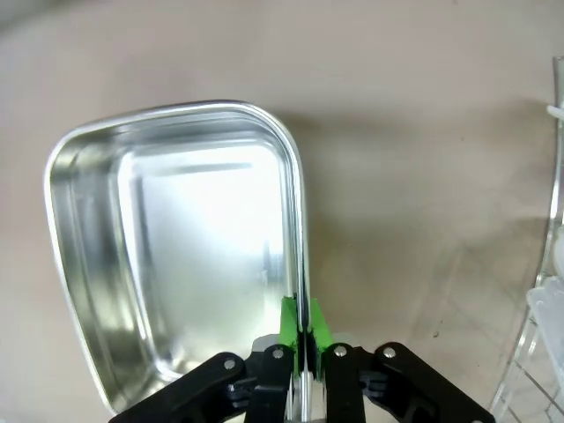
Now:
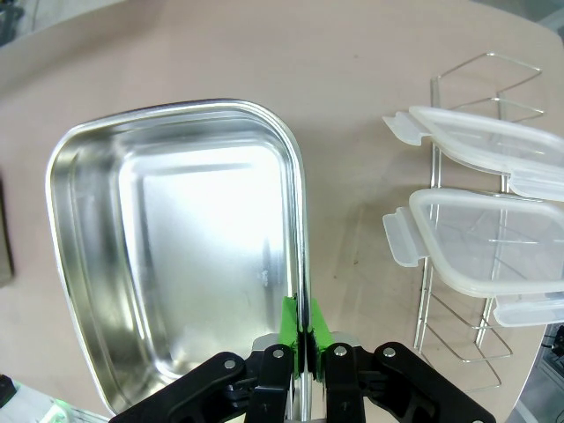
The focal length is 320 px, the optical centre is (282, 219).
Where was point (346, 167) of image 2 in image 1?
[442, 185]
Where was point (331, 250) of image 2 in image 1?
[403, 318]
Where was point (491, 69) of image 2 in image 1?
out of view
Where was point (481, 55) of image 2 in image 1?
out of view
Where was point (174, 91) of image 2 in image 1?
[148, 43]
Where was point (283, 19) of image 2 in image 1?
out of view
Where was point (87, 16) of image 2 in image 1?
out of view
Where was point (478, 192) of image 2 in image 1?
out of view
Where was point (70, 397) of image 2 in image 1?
out of view
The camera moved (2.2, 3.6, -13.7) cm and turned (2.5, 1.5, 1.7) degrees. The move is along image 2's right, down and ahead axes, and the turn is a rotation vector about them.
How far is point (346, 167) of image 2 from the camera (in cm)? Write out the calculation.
Match in image 1: (442, 185)
Lens distortion: too large to triangulate
Depth by eye ≈ 30.5 cm
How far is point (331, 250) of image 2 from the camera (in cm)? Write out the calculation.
Match in image 1: (403, 318)
Lens distortion: too large to triangulate
Depth by eye ≈ 31.9 cm
